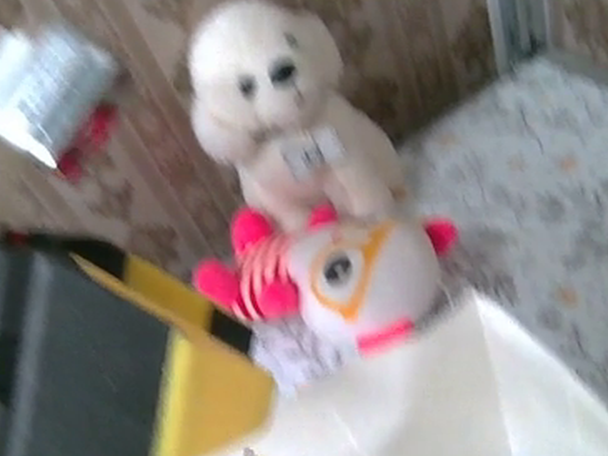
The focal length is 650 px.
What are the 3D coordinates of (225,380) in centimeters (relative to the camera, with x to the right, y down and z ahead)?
(-1.9, 3.7, 15.4)

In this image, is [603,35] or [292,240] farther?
[603,35]

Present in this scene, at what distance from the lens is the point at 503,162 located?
0.620 m

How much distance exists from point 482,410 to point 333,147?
14.19 inches

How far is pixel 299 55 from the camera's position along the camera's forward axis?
0.524m

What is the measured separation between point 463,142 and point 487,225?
0.113 meters

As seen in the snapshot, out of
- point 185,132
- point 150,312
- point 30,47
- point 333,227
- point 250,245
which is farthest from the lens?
point 185,132

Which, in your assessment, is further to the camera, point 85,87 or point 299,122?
point 299,122

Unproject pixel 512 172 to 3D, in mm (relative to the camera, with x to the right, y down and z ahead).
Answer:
(183, -49, 609)

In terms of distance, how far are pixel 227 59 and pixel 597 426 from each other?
1.389ft

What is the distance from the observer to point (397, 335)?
0.469m

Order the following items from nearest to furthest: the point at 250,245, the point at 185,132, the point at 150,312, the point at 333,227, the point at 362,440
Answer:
the point at 150,312
the point at 362,440
the point at 333,227
the point at 250,245
the point at 185,132

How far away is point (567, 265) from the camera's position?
20.63 inches

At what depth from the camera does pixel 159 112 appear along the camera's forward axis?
0.603m

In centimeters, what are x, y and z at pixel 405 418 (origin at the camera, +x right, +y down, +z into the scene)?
(3.2, 6.2, 21.3)

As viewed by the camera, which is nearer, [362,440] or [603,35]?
[362,440]

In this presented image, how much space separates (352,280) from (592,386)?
173mm

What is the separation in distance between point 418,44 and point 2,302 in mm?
634

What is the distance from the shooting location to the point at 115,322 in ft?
0.466

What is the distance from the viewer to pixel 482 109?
0.680 meters

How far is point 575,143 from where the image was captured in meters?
0.608

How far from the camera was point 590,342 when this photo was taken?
47.5 centimetres

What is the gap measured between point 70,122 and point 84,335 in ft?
0.252
